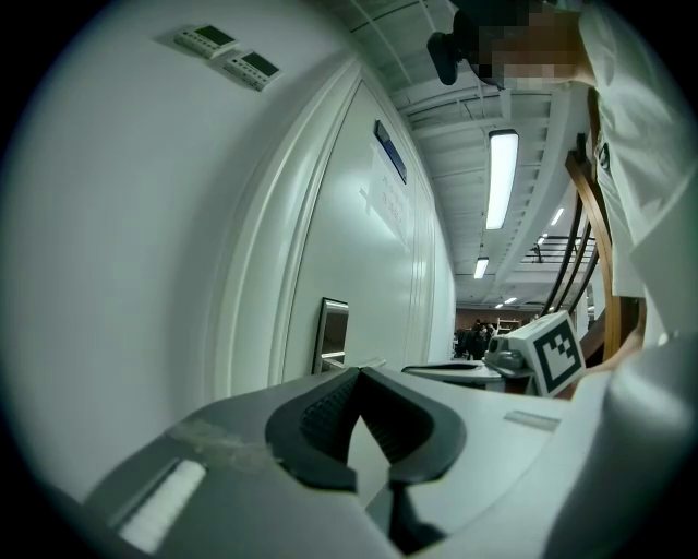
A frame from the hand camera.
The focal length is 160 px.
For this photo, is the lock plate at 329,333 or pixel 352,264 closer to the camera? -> I'd say the lock plate at 329,333.
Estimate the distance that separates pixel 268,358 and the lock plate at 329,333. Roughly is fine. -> Best guess: 0.12 m.
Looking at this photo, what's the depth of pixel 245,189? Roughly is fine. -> Maybe 0.17 m.
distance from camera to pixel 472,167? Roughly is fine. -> Somewhere near 1.11 m.
